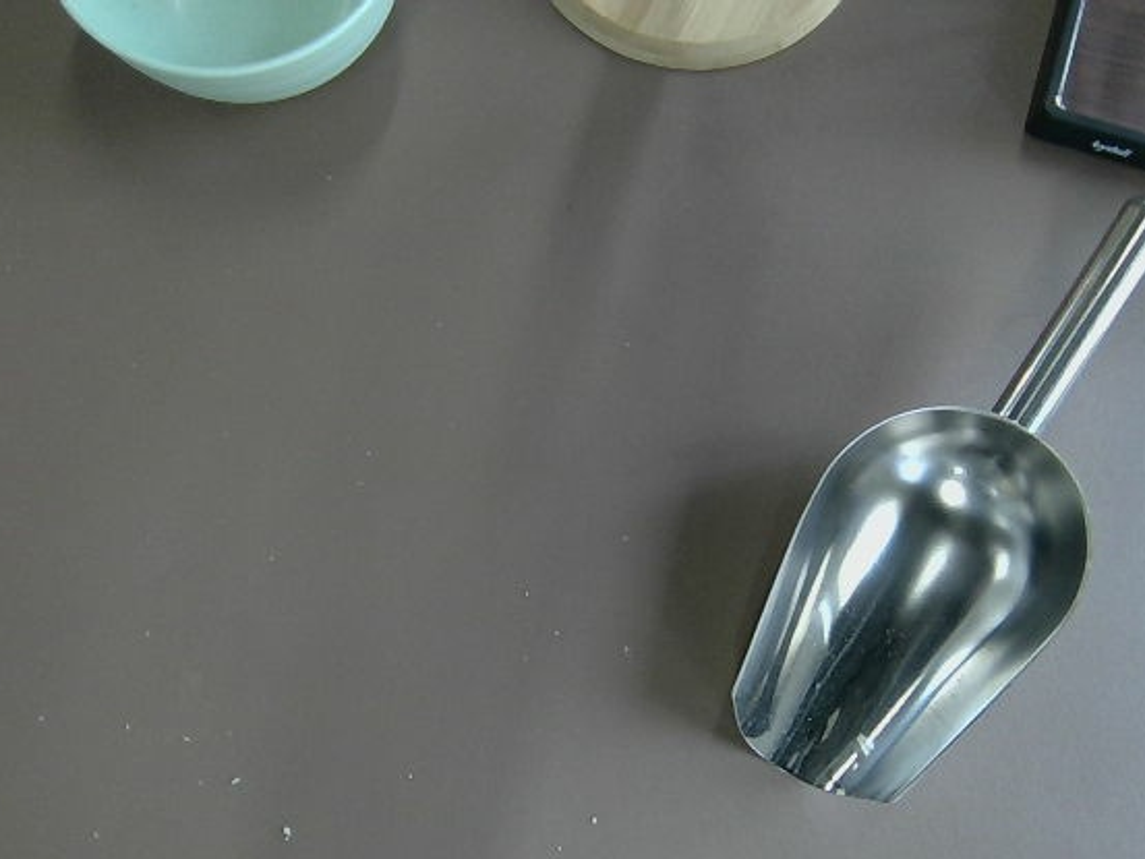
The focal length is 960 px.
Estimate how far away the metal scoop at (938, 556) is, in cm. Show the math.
True size ≈ 20.3 cm
Edge pixels: (823, 787), (1077, 280)
Size in the image = √((1077 − 823)² + (787 − 280)²) = 567 px
Distance from the camera = focal length × true size ÷ size in the image = 960 × 20.3 ÷ 567 = 34.4 cm
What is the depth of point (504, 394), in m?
0.378
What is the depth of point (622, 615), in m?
0.367
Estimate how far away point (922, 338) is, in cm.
38.5
